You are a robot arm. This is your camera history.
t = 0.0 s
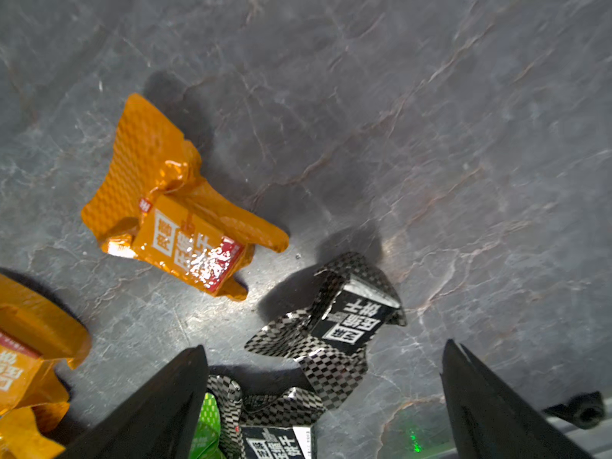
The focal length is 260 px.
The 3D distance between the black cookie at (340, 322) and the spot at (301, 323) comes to 2 cm.
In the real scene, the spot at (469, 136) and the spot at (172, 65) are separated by 14 cm, point to point.
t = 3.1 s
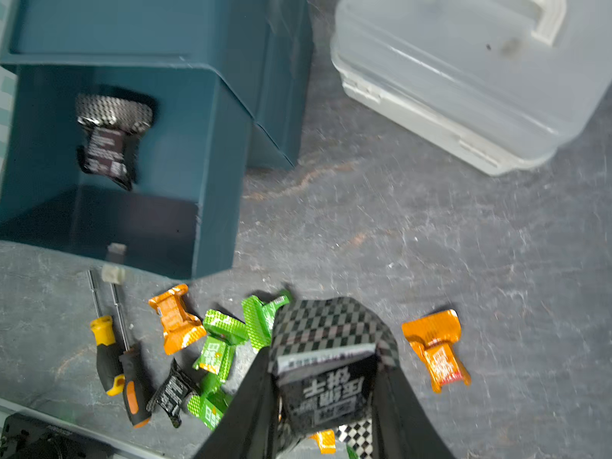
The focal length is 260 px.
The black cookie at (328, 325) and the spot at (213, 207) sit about 14 cm from each other.
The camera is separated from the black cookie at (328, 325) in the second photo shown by 8 cm.
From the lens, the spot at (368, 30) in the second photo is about 25 cm away.
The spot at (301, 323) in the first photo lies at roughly 13 cm from the camera.
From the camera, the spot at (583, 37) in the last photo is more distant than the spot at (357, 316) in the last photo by 12 cm.
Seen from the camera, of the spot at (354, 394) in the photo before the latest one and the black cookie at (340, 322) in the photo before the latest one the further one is the spot at (354, 394) in the photo before the latest one.
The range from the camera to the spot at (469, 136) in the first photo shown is 12 cm.
